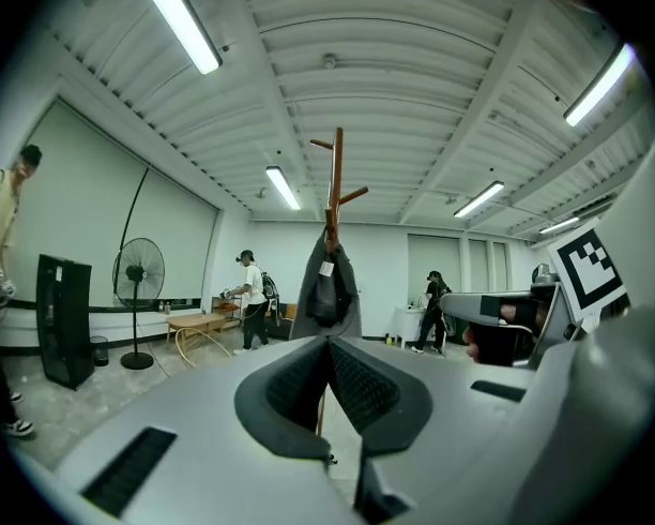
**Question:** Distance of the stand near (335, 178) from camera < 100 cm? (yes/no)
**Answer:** Yes.

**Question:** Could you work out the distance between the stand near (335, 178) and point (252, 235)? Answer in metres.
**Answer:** 5.127 m.

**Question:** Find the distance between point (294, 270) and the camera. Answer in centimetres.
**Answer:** 463.8 cm.

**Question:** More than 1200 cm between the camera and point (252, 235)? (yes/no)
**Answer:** No.

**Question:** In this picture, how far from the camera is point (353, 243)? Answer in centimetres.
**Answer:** 457.3 cm.

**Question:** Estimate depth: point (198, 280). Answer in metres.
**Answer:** 3.633 m.

